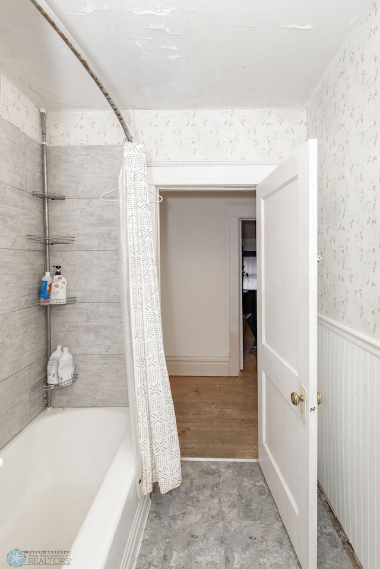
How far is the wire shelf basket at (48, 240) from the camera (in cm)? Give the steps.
Edge pixels: (27, 238), (75, 241)
True size ~ 30.2 cm
Apparent size = sqrt((75 - 27)**2 + (241 - 238)**2) = 48 px
Focal length ~ 340 px
Distance from the camera = focal length * true size / apparent size = 340 * 30.2 / 48 = 213.9 cm
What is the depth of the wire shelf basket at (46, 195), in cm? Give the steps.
Edge pixels: (31, 194), (65, 198)
True size ~ 20.8 cm
Apparent size = sqrt((65 - 31)**2 + (198 - 194)**2) = 34 px
Distance from the camera = focal length * true size / apparent size = 340 * 20.8 / 34 = 208.0 cm
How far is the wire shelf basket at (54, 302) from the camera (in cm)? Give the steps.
Edge pixels: (31, 304), (77, 299)
True size ~ 28.0 cm
Apparent size = sqrt((77 - 31)**2 + (304 - 299)**2) = 46 px
Distance from the camera = focal length * true size / apparent size = 340 * 28.0 / 46 = 207.0 cm
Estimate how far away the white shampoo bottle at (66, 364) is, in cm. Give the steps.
Edge pixels: (67, 347), (65, 385)
True size ~ 24.7 cm
Apparent size = sqrt((67 - 65)**2 + (385 - 347)**2) = 38 px
Distance from the camera = focal length * true size / apparent size = 340 * 24.7 / 38 = 221.0 cm
